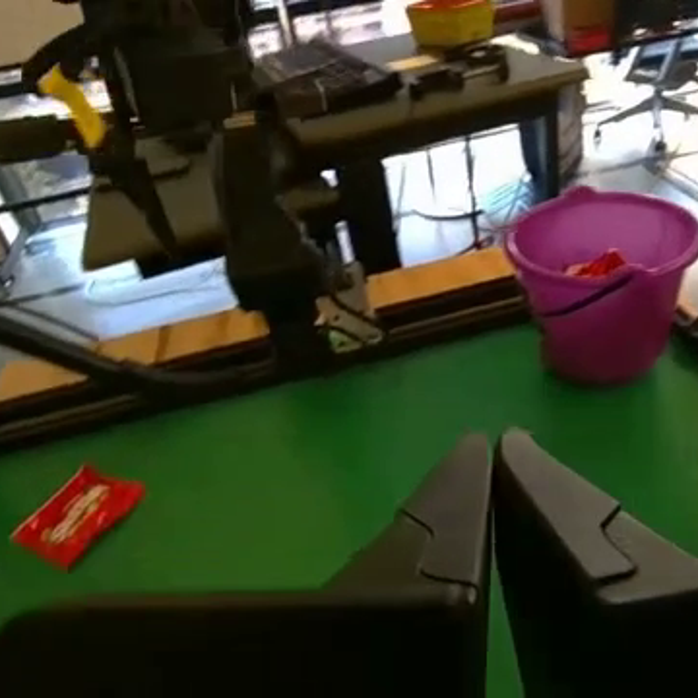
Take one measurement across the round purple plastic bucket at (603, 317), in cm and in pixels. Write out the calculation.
Actual size: about 18.2 cm
Opposite edges: (556, 371), (624, 192)
Size in the image = sqrt((624 - 556)^2 + (371 - 192)^2) = 191 px
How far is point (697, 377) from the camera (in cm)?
57.3
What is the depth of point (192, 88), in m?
0.351
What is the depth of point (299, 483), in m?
0.529
